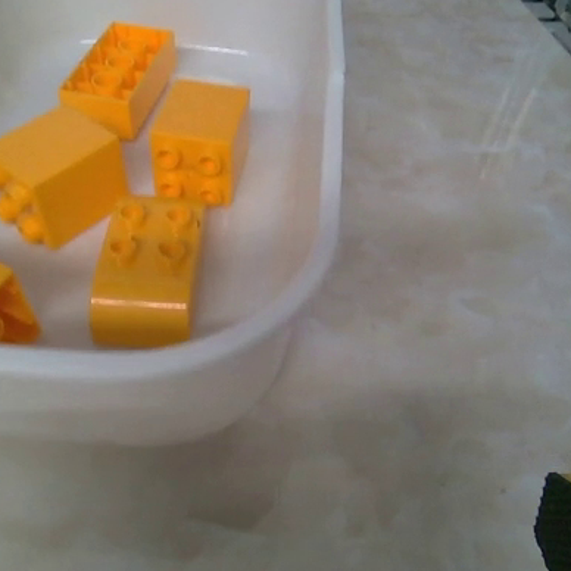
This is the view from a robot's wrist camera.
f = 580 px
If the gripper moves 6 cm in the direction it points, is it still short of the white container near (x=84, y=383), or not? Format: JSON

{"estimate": false}

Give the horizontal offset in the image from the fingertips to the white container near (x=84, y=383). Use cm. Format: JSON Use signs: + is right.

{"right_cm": -3.7}

